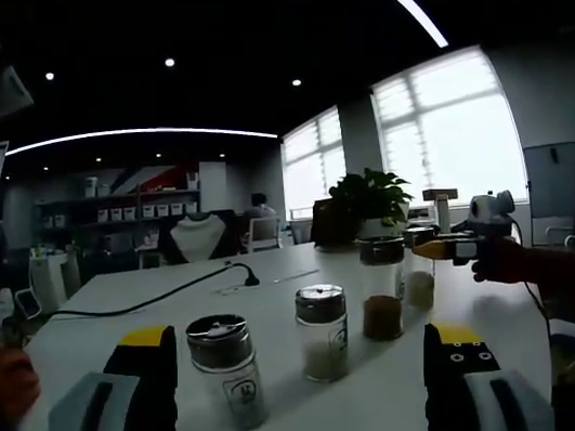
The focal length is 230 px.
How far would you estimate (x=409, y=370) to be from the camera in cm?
15.5

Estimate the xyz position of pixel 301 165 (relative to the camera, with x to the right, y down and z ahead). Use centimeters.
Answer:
(25.3, -92.9, 412.3)

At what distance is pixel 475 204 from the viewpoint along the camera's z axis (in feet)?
0.887

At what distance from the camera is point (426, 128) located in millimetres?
2111

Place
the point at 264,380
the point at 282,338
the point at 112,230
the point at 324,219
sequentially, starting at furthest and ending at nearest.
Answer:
the point at 112,230 > the point at 324,219 > the point at 282,338 > the point at 264,380

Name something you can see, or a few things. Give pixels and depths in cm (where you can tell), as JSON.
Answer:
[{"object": "held bottle", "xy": [418, 269], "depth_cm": 29.0}, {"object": "black cable", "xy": [158, 300]}]

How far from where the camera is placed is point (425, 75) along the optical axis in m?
1.972

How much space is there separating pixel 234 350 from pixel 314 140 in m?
3.949

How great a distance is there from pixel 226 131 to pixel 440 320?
3984 mm

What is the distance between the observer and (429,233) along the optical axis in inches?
11.81

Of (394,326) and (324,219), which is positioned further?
(324,219)

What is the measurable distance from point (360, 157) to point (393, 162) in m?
0.504

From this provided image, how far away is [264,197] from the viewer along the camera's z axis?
9.543ft

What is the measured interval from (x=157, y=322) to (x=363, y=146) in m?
3.028

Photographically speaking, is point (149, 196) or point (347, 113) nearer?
point (347, 113)

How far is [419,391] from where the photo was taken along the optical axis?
12.3cm

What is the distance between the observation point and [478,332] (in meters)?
0.171

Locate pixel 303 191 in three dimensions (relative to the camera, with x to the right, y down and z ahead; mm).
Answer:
(293, -444, 4124)
